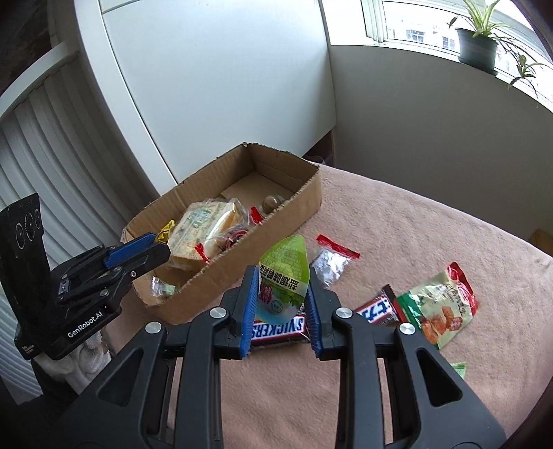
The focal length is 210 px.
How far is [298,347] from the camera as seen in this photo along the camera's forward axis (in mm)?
179

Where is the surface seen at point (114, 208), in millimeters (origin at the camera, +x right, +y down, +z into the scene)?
(-355, -22, 364)

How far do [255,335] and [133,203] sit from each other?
0.40 metres

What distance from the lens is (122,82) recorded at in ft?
0.63

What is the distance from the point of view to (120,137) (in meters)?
0.23

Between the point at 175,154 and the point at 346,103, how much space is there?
0.61 metres

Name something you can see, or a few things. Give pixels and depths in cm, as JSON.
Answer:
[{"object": "bench", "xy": [415, 221], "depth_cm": 24.4}, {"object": "cracker pack", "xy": [204, 228], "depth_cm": 25.2}, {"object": "green jelly cup", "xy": [283, 276], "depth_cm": 10.4}]

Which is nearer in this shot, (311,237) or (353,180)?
(311,237)

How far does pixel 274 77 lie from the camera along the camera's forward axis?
1.405 ft

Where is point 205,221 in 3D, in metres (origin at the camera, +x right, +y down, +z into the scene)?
(-0.092, 0.004, 0.263)

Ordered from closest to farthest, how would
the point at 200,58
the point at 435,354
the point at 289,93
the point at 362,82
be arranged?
the point at 435,354 → the point at 200,58 → the point at 289,93 → the point at 362,82

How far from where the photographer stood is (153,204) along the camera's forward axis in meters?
0.29

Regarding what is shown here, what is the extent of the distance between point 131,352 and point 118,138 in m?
0.32

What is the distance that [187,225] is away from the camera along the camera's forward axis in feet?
0.88

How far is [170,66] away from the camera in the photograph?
24.4 cm

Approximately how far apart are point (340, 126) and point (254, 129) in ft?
1.45

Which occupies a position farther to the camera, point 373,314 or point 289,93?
point 289,93

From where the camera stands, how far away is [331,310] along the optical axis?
3.23 inches
